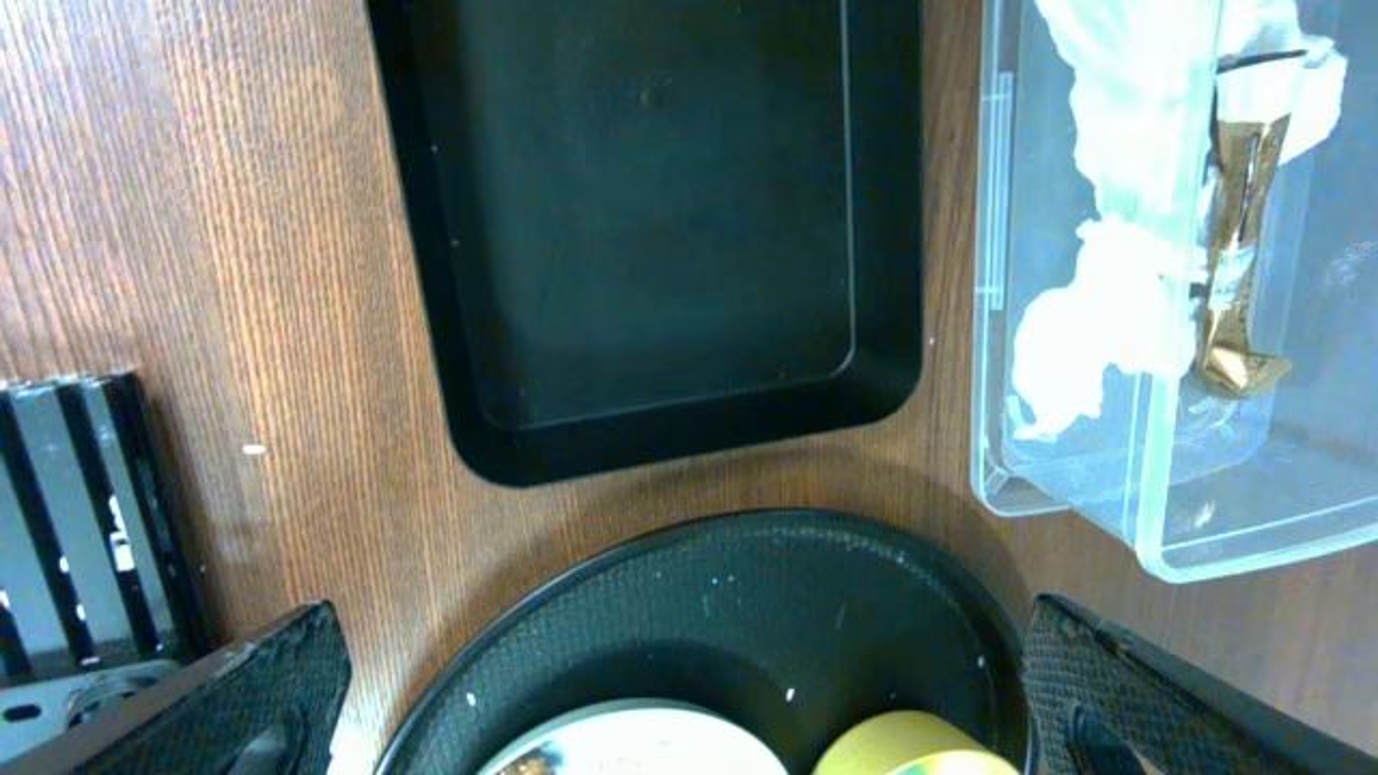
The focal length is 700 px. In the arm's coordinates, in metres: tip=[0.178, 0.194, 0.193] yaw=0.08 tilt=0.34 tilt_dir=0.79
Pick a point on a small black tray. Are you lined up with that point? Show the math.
Small black tray: pixel (657, 147)
Spot straight below the gripper: (558, 357)
Error right in the image ≈ 0.041 m
Error up in the image ≈ 0.084 m
Image right, in the arm's axes = (cos(yaw), sin(yaw)) = (cos(0.08), sin(0.08)) = (0.997, 0.080)
Image up, in the arm's axes = (-sin(yaw), cos(yaw)) = (-0.080, 0.997)
Move = error right · image right + error up · image up = 0.041 · (0.997, 0.080) + 0.084 · (-0.080, 0.997) = (0.034, 0.087) m
New position = tip + move = (0.178, 0.194) + (0.034, 0.087) = (0.212, 0.281) m
Distance to move = √(0.034² + 0.087²) = 0.093 m
Lined up (within 0.02 m)? 0.093 ≥ 0.02, so no
